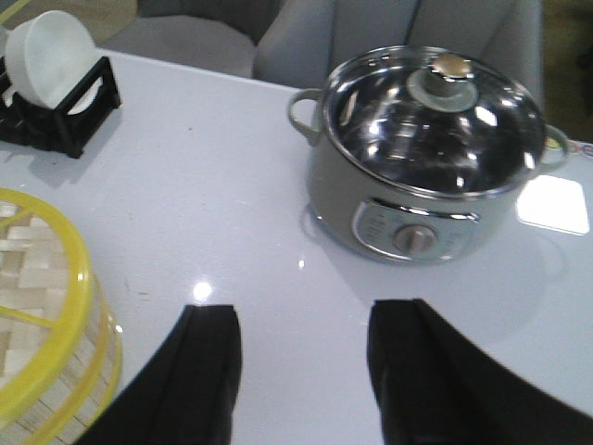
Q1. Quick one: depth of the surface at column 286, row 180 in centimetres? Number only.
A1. 61.0

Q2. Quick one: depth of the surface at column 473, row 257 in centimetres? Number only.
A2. 55.5

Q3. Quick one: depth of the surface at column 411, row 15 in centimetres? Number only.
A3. 78.9

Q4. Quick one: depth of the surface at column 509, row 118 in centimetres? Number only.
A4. 47.9

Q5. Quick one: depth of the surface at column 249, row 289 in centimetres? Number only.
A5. 50.4

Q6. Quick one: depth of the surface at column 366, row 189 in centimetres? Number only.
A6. 44.4

